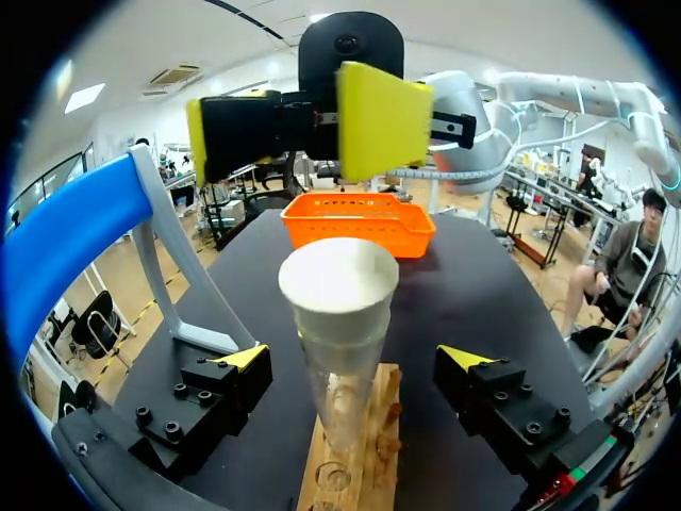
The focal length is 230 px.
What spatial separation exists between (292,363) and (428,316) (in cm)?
20.2

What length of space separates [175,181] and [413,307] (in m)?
3.123

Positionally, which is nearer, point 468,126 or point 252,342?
point 468,126

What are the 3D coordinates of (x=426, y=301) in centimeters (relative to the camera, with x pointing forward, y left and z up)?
(34.2, -11.8, -5.6)

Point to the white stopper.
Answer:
(337,279)

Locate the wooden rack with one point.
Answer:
[358, 467]

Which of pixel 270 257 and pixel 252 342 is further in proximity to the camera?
pixel 270 257

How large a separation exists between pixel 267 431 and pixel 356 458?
9.8 cm

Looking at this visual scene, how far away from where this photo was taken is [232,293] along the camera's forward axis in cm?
36.2

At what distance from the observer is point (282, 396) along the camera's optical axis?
0.715 ft

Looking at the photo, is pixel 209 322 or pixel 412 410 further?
pixel 209 322

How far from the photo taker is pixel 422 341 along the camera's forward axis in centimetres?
28.1

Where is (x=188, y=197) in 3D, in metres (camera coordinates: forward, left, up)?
(2.998, 2.781, 1.182)

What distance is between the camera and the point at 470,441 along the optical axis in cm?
16.0

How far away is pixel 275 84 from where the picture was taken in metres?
3.760

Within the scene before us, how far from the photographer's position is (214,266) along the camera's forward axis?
1.406 ft

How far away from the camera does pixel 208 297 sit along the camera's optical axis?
198 millimetres

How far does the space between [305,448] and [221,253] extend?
0.452m

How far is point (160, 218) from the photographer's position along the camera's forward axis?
14.5 cm
